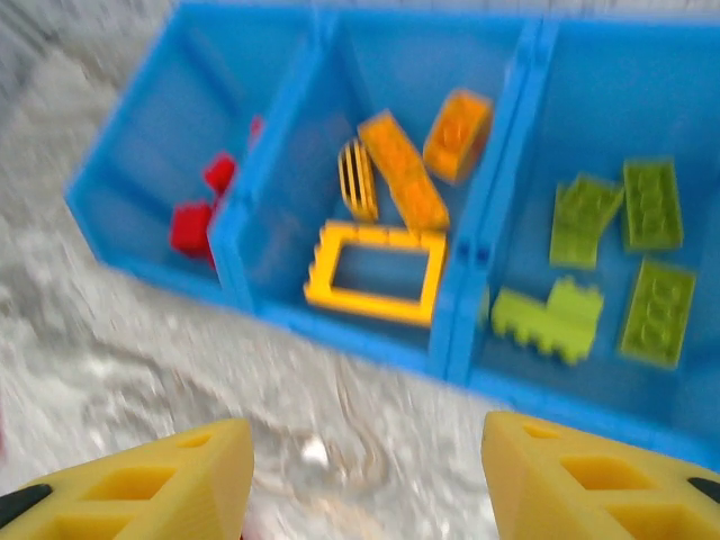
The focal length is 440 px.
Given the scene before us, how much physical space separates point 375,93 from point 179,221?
0.206m

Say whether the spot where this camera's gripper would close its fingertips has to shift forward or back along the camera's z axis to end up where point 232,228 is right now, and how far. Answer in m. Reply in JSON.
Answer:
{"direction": "forward", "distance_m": 0.186}

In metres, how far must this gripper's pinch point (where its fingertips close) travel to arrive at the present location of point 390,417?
0.242

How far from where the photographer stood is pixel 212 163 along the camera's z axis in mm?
430

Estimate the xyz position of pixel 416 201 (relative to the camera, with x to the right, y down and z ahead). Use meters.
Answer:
(0.044, -0.054, 0.349)

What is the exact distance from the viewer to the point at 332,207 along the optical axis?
1.235 ft

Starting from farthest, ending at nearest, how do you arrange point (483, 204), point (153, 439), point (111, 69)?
point (111, 69), point (153, 439), point (483, 204)

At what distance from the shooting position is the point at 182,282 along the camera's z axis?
0.341 m

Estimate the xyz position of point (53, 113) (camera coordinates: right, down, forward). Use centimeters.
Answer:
(-39.1, -20.0, 55.2)

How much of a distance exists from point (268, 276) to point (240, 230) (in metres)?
0.049

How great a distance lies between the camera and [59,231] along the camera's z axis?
47.6cm

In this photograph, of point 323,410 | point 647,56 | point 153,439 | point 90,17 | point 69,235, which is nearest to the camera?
point 647,56

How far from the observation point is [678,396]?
0.278 meters

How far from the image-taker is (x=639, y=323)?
28.5cm

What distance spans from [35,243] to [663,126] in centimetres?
60.2

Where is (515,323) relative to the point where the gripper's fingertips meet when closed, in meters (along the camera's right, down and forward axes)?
(0.101, 0.000, 0.197)

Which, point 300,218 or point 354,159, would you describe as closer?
point 300,218

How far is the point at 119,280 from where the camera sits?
431 millimetres

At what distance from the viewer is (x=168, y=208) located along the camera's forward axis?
0.398 meters

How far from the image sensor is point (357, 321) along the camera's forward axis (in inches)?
13.26

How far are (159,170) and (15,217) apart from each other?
0.832 feet

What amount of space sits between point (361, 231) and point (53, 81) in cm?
51.7

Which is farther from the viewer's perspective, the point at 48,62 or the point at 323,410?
the point at 48,62

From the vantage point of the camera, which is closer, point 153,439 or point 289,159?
point 289,159

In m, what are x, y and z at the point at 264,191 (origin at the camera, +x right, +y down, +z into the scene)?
(-0.064, -0.052, 0.292)

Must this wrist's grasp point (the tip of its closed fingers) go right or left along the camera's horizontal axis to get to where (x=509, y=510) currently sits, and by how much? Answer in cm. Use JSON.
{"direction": "right", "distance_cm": 2.6}

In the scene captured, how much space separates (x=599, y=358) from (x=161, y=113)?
0.394 metres
